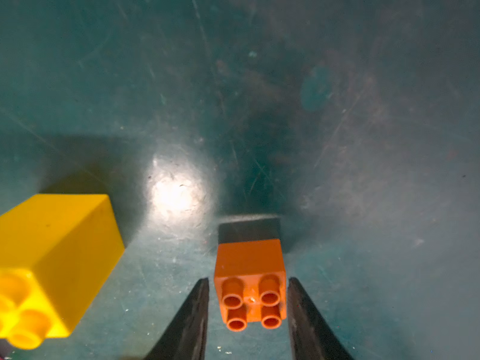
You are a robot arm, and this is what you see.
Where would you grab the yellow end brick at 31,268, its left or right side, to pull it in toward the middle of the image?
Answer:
right
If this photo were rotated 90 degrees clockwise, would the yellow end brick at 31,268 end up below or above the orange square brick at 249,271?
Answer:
above
